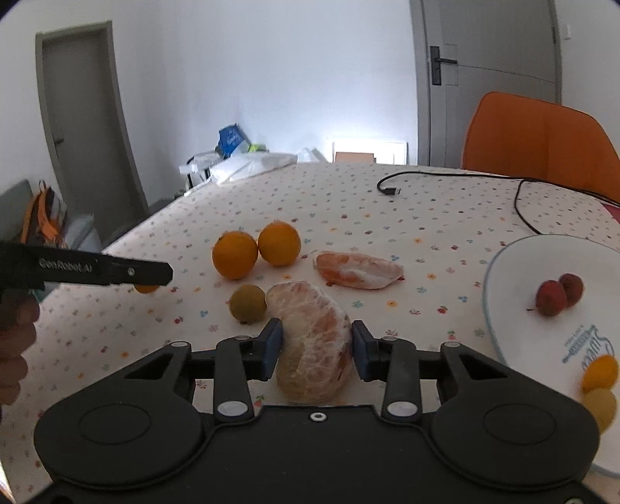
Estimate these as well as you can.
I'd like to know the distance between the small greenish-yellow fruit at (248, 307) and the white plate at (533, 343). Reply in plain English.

Measured point to point, the small greenish-yellow fruit at (248, 307) and the white plate at (533, 343) are 7.4 in apart.

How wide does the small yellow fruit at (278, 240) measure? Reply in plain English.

To fit around the small yellow fruit at (278, 240), the fingers should spread 1.4 in.

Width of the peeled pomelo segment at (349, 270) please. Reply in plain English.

The peeled pomelo segment at (349, 270) is approximately 1.0 in in width.

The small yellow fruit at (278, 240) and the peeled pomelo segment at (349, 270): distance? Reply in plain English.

The estimated distance from the peeled pomelo segment at (349, 270) to the small yellow fruit at (278, 240) is 2.6 in.

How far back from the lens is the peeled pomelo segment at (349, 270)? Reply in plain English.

Seen from the camera, the peeled pomelo segment at (349, 270) lies at a depth of 8.4 in.

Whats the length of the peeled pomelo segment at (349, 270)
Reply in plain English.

Taking its longest dimension, the peeled pomelo segment at (349, 270) measures about 2.7 in.

